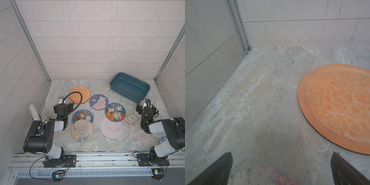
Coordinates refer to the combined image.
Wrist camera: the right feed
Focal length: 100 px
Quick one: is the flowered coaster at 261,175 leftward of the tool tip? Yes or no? Yes
